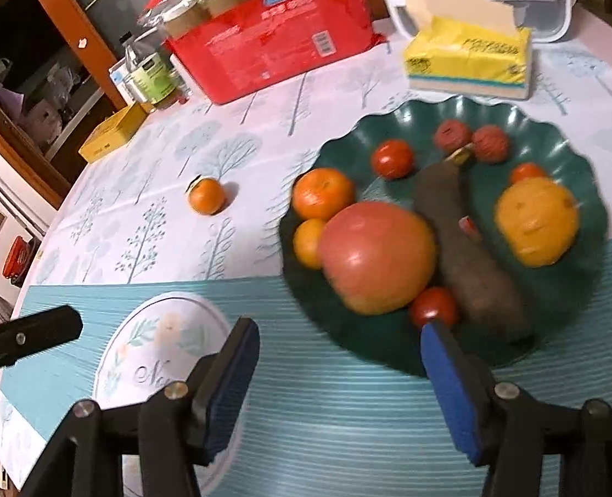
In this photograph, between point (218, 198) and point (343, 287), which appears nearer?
point (343, 287)

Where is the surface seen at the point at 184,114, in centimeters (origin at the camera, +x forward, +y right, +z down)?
(56.4, -23.3, -24.7)

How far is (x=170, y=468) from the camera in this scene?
2.11 inches

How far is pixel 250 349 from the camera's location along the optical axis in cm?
10.9

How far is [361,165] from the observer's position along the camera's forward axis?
28.2cm

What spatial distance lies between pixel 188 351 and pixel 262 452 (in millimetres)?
109

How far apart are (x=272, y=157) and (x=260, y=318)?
0.188 m

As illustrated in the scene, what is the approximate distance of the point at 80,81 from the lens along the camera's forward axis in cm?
140.7

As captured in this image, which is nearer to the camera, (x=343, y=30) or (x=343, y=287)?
(x=343, y=287)

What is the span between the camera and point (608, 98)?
0.215m

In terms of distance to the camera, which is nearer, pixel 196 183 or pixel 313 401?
pixel 313 401

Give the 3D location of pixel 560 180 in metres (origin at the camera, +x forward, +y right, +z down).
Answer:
(0.188, 0.183, -0.048)

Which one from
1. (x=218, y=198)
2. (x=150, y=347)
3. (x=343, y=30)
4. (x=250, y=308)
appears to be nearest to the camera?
(x=250, y=308)

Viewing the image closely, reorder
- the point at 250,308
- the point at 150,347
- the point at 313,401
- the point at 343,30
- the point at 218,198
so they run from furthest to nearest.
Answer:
the point at 343,30
the point at 218,198
the point at 150,347
the point at 250,308
the point at 313,401

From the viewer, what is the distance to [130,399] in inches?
10.27

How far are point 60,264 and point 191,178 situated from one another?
0.317 metres

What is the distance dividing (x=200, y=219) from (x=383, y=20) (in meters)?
0.465

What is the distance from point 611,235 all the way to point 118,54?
957mm

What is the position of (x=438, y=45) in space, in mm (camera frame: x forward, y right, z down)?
(275, 130, -207)

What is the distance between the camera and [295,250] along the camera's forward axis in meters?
0.241

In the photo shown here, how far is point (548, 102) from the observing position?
9.68 inches

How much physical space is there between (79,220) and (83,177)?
0.206 meters

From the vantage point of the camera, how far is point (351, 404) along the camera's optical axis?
7.51 inches
